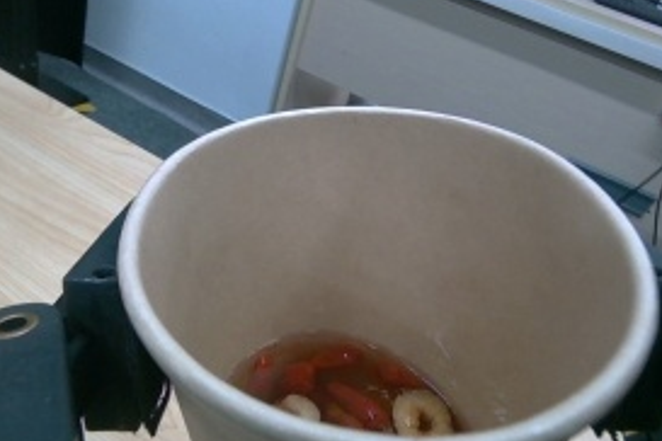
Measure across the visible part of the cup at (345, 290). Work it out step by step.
Actual size ≈ 6.5 cm
Opposite edges: (122, 290), (653, 290)
Size in the image = 653 - 122 = 531 px
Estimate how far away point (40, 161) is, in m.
0.407
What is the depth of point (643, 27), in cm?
113.2
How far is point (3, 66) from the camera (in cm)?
154.9
